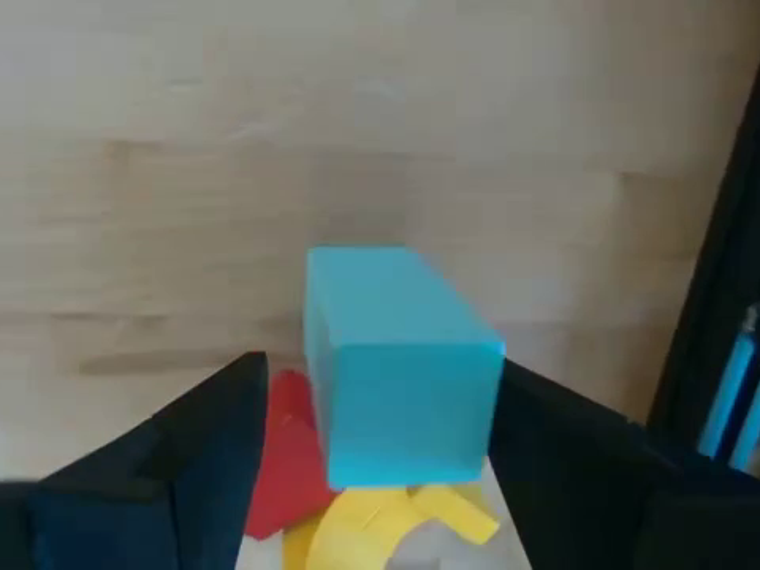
> What's the approach distance from the fingertips to the red half-disc block @ (292,493) in inches? Number only.
0.6
> What left/right and up/down correction puts the pale teal block @ (404,353) dead ahead of the jaws in inches?
right 0.1, then up 0.6
> Work out how much the end effector should move sideways and vertically to point at the red half-disc block @ (292,493). In inches, please.
left 0.8, then down 1.9
> How far does the pale teal block @ (404,353) lie from the point of view of this shot in inches? Number only.
3.2
